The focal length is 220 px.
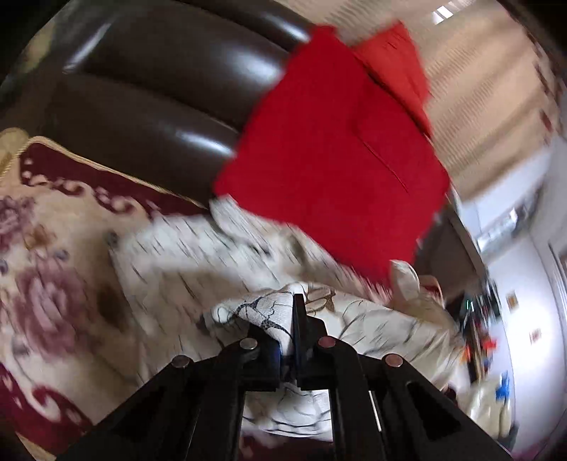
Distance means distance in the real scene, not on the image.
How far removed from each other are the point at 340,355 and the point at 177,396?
0.052m

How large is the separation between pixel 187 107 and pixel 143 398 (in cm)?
38.3

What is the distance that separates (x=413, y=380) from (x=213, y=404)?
57 mm

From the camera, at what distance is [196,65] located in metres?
0.240

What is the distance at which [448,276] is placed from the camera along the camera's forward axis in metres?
0.987

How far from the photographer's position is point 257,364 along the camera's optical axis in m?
0.064

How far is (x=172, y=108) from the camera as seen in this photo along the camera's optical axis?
10.80 inches

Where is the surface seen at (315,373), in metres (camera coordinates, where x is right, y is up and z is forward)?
(0.011, -0.042, 0.060)

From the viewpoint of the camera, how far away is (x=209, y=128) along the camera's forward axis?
304 millimetres

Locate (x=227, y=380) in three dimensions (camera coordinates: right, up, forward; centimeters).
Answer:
(-1.6, -3.9, 5.2)

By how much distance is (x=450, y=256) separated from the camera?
1.002 metres

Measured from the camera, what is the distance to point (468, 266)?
91.9 centimetres

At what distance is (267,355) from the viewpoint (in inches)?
2.71

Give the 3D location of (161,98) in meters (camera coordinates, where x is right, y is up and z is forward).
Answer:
(-0.201, 0.240, 0.260)

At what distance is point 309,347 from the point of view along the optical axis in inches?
2.84

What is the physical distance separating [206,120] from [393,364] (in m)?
0.379
